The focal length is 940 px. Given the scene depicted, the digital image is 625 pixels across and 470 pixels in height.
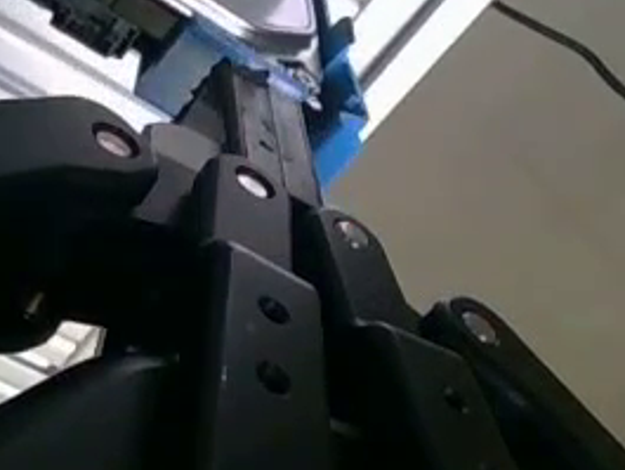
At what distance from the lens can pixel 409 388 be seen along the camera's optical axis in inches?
3.78

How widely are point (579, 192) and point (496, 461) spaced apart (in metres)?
1.355

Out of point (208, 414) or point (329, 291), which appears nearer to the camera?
point (208, 414)

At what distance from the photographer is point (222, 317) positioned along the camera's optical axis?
90mm

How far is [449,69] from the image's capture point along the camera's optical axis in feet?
4.115

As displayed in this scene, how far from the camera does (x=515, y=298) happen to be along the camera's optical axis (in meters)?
1.512

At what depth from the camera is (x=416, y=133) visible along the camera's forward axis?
1.309 meters

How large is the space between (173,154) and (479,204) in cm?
129.0

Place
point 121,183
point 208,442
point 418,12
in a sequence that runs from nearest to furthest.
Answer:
1. point 208,442
2. point 121,183
3. point 418,12

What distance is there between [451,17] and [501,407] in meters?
0.248

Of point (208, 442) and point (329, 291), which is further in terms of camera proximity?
point (329, 291)

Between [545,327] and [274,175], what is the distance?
1478mm

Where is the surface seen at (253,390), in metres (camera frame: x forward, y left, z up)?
(0.084, 0.005, -0.014)

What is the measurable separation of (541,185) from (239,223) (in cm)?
131.4

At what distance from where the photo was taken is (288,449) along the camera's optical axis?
0.080m

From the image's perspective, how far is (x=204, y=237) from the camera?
108mm

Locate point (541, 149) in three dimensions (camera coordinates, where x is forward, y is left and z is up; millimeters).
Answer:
(1343, -317, 121)

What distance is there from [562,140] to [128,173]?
50.79 inches

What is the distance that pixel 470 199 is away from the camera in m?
1.384

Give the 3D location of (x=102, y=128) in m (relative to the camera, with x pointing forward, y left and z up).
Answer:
(0.112, 0.026, 0.013)

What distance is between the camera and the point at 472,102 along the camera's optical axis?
128.7cm

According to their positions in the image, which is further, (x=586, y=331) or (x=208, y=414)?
(x=586, y=331)

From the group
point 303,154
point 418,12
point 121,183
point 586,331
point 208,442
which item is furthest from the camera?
point 586,331
